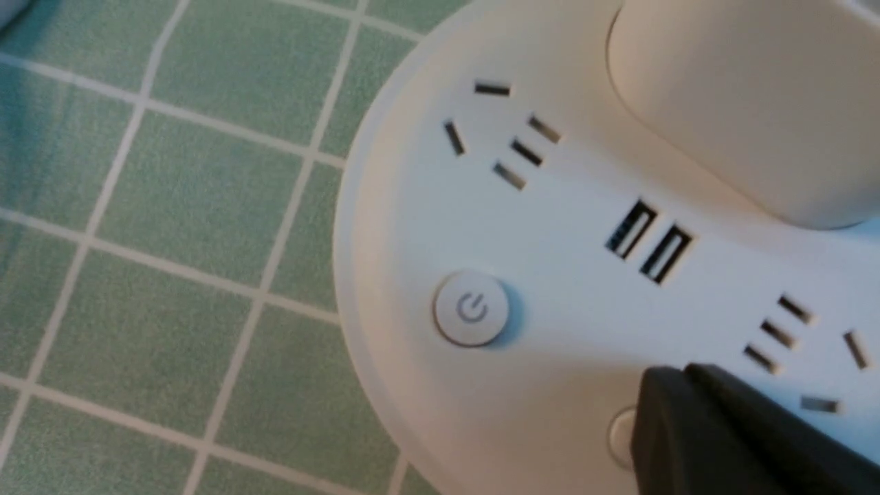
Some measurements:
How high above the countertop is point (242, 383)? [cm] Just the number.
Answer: 0.0
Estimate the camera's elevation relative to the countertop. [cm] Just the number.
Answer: 15.8
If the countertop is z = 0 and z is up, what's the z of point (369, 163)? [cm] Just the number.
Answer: 2.9
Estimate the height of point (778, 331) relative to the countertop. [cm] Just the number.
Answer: 3.2
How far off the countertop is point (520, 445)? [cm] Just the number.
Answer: 3.2
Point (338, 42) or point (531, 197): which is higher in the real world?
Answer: point (531, 197)
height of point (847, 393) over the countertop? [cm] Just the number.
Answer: 3.3
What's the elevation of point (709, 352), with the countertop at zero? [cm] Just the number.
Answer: 3.3
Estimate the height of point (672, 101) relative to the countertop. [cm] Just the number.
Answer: 4.6
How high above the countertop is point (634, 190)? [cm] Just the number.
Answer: 3.3
